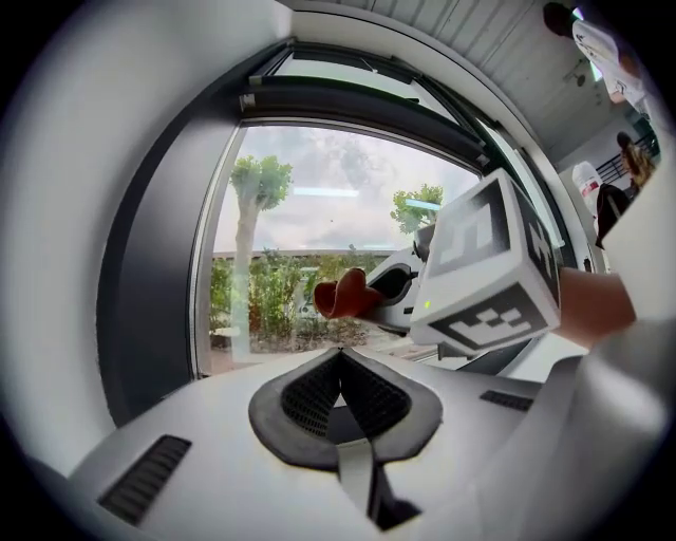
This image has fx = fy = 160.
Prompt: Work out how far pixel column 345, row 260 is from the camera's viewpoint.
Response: 31.4 cm.

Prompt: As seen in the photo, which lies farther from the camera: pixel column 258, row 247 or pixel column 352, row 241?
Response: Pixel column 352, row 241.

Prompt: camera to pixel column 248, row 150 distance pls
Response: 29.9 cm.

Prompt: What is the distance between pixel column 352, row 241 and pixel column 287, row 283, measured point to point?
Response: 15.2 cm.

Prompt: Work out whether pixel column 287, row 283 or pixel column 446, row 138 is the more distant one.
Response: Pixel column 446, row 138.

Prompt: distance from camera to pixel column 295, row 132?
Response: 33.8 cm.

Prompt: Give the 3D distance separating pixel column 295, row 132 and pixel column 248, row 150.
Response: 13.2 cm.

